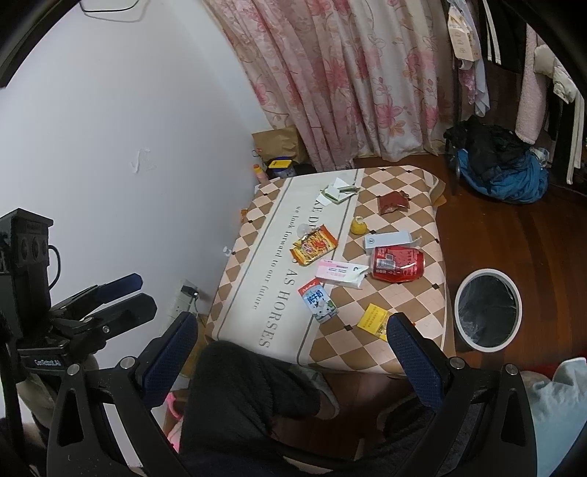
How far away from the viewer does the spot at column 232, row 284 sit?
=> 62 cm
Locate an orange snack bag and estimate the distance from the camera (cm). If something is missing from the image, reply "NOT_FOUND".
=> column 314, row 245, 57 cm
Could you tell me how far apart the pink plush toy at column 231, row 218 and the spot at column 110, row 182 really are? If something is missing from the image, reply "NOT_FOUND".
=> NOT_FOUND
